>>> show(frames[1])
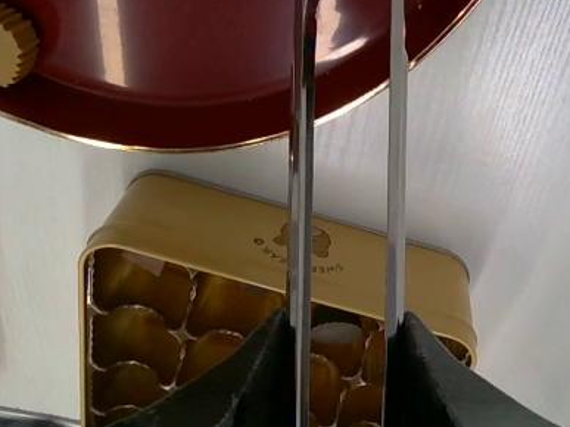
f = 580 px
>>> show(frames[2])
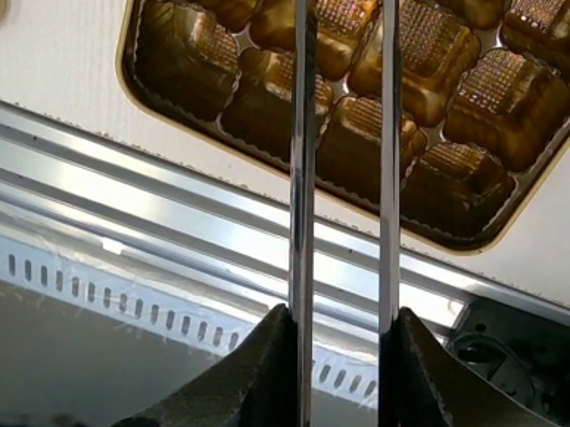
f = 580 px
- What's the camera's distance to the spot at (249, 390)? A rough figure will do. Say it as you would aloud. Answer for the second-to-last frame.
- Eighty-nine millimetres.
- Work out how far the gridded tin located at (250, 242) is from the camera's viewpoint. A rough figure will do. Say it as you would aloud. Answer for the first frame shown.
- Two hundred sixty-one millimetres.
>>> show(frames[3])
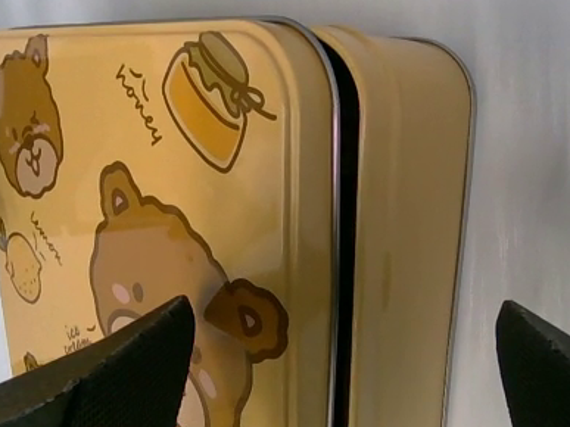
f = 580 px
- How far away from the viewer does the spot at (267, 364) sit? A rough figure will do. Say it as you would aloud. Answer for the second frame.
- One hundred one millimetres.
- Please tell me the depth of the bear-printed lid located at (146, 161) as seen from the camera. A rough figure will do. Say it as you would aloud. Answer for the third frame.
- One hundred fifty-nine millimetres.
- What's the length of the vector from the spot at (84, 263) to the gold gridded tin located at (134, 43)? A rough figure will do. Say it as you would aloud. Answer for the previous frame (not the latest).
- One hundred eighty-four millimetres.
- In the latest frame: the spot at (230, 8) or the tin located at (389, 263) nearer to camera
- The tin located at (389, 263).
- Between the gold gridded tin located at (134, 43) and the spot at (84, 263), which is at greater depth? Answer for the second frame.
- The spot at (84, 263).
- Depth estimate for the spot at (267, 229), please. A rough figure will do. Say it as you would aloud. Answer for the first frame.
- Two hundred seventy-one millimetres.
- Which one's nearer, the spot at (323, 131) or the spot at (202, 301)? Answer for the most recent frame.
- The spot at (323, 131).
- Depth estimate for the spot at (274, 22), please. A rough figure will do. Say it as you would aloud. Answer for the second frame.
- Two hundred thirty-nine millimetres.
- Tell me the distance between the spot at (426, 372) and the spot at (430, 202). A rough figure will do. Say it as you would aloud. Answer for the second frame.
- One hundred seventy-two millimetres.
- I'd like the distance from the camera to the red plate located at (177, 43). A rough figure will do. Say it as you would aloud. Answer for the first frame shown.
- Two hundred forty-six millimetres.
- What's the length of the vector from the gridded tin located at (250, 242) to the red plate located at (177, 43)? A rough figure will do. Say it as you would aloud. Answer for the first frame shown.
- Eighty-eight millimetres.
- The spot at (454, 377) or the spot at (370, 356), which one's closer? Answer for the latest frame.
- The spot at (370, 356).
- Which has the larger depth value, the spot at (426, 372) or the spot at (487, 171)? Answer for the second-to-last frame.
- The spot at (487, 171).
